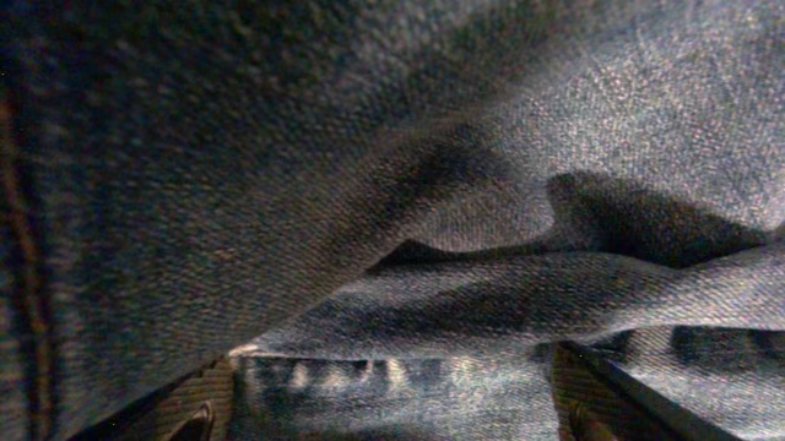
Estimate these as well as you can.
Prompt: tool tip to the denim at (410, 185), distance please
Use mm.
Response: 44 millimeters

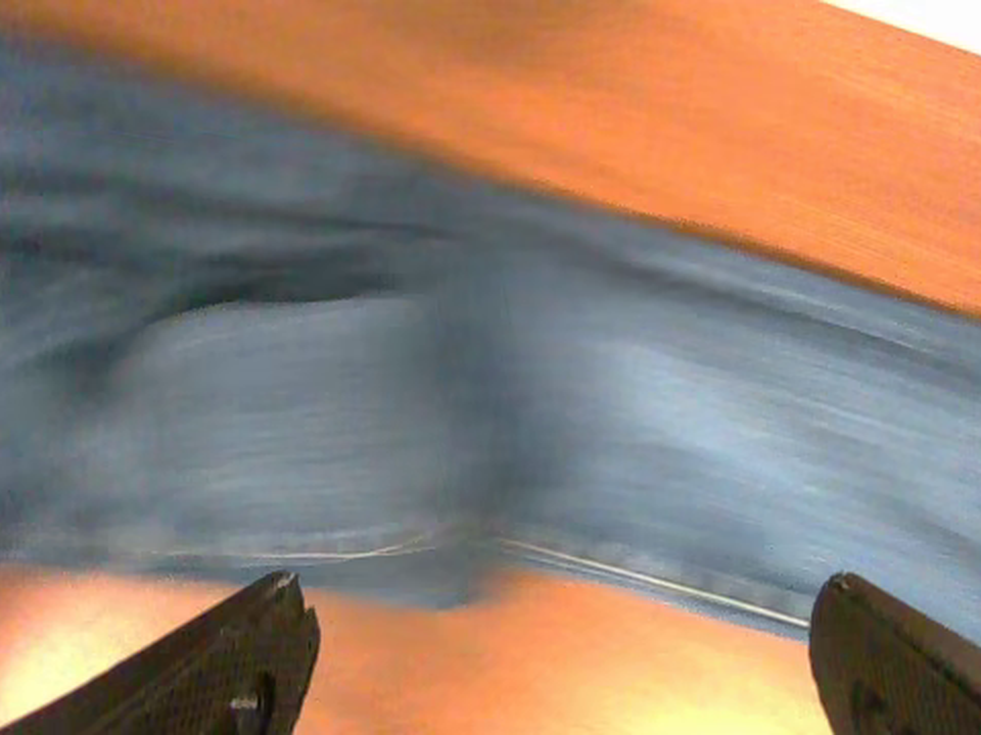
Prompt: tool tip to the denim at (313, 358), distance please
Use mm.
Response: 244 millimeters

